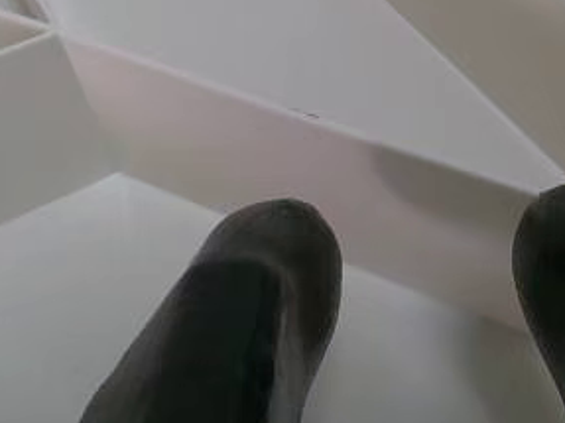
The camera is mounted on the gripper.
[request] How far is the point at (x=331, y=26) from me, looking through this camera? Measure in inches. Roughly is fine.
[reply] 6 inches
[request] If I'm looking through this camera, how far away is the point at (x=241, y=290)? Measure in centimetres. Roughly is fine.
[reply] 7 centimetres
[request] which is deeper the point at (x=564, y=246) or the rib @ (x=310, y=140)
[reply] the rib @ (x=310, y=140)
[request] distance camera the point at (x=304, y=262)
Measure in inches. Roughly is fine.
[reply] 3 inches
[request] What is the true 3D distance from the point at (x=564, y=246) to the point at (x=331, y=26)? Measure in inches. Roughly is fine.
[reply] 3 inches
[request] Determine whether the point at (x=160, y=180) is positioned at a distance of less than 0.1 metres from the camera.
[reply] no
